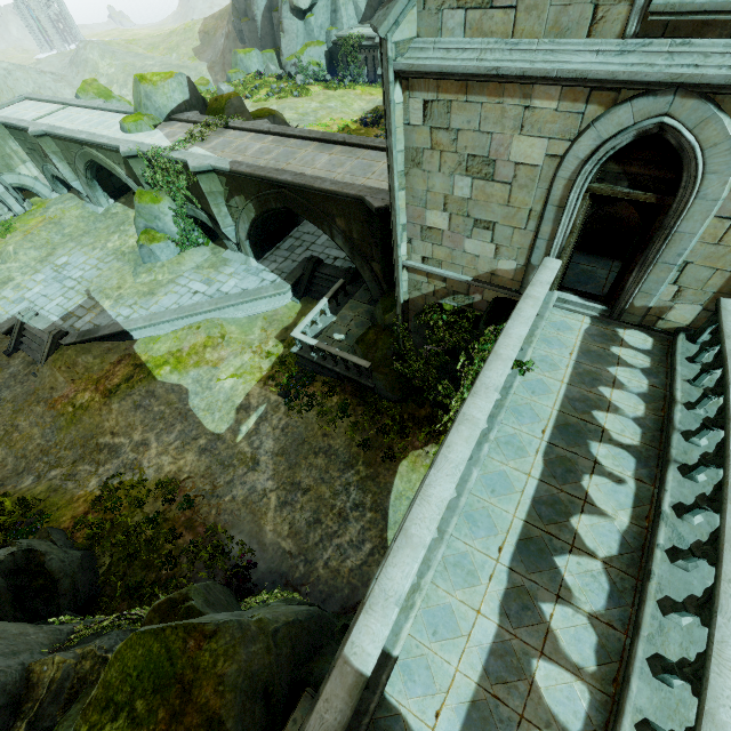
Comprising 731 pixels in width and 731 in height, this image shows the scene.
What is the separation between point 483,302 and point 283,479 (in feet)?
30.1

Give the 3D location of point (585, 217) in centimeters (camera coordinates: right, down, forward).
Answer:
(436, -293, 725)

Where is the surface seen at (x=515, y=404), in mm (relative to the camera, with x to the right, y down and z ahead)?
(2832, 743, 6891)

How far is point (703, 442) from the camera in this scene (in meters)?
5.77

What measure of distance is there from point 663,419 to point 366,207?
10676 millimetres

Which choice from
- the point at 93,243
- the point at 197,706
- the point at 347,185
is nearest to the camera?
the point at 197,706

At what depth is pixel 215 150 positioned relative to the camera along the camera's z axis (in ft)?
55.8

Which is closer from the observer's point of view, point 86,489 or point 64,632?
point 64,632

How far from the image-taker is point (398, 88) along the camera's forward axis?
23.7ft

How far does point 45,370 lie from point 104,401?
3.92 metres

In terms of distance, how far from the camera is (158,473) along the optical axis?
14.0 m

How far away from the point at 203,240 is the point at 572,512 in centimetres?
2195

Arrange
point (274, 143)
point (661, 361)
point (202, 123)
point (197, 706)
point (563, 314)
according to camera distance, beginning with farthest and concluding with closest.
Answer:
point (202, 123)
point (274, 143)
point (563, 314)
point (661, 361)
point (197, 706)

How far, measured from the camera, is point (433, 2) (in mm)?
6207

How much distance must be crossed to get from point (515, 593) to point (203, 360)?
1578cm

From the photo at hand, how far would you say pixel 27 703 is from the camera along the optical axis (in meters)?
5.79

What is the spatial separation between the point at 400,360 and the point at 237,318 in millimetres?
9266

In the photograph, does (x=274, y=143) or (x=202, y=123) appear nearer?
(x=274, y=143)

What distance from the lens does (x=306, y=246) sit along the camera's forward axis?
19844mm

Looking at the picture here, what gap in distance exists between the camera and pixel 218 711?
4582 millimetres

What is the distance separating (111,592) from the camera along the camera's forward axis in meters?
11.5

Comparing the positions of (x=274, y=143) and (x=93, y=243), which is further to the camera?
(x=93, y=243)

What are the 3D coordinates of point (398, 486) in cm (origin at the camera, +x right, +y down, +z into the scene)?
(111, 409, 1241)
